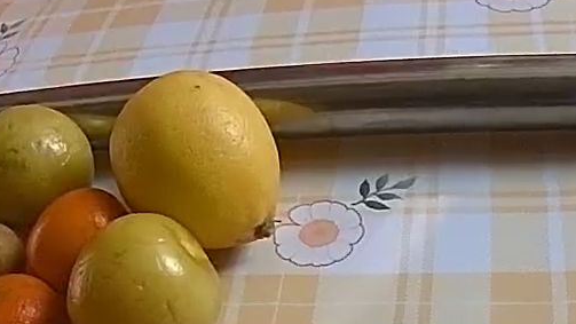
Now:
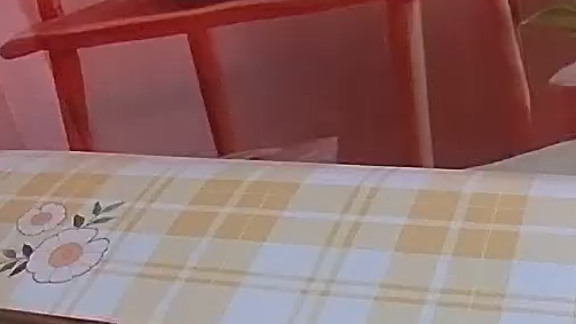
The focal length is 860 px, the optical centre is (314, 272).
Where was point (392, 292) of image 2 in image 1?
[264, 41]
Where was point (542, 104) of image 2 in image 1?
out of view
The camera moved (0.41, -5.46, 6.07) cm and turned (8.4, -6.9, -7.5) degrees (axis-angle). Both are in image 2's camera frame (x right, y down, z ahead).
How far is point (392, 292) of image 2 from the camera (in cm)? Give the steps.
Match in image 1: (264, 41)
Lens distortion: too large to triangulate
Depth by eye ≈ 32.6 cm
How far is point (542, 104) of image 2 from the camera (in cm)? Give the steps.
Match in image 1: out of view, so can't triangulate
Depth by eye ≈ 83.9 cm
